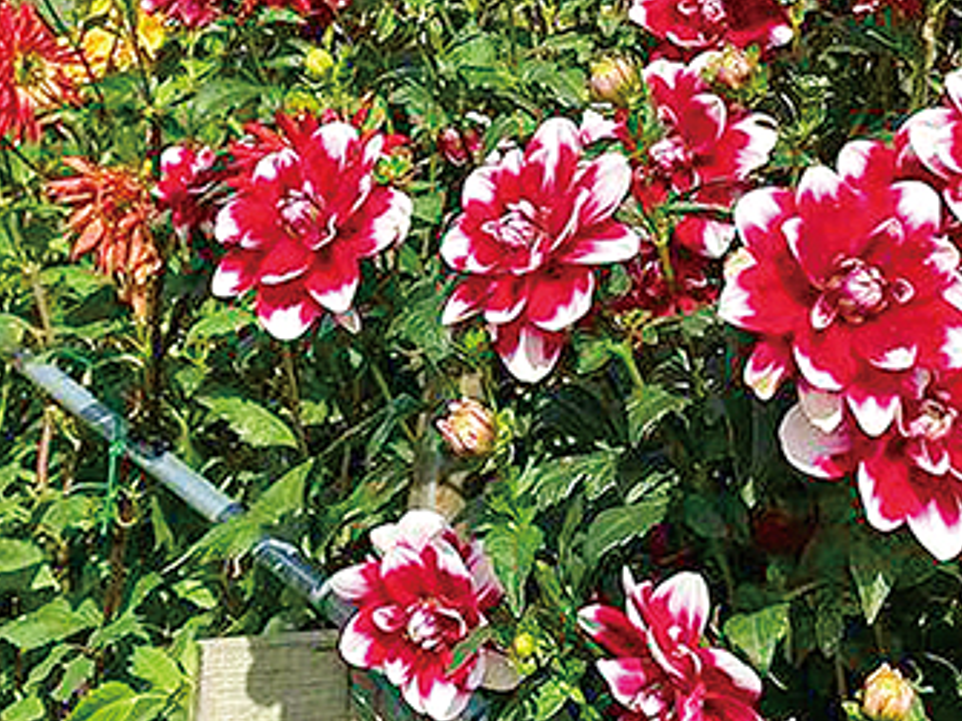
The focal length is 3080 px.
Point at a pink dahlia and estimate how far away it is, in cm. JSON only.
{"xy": [845, 288], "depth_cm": 154.3}
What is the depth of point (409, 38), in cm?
203.1
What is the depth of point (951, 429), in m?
1.554
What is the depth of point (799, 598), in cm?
165.2
